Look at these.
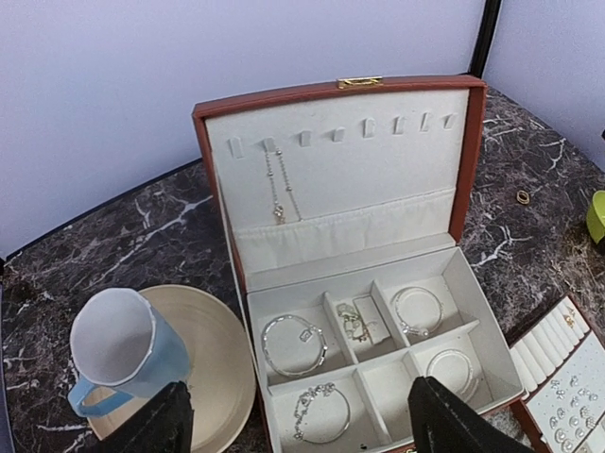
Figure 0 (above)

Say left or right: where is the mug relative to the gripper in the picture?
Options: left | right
left
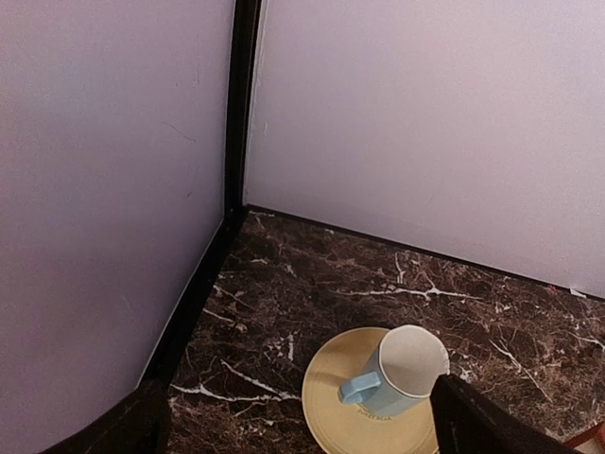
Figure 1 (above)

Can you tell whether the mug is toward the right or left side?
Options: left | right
right
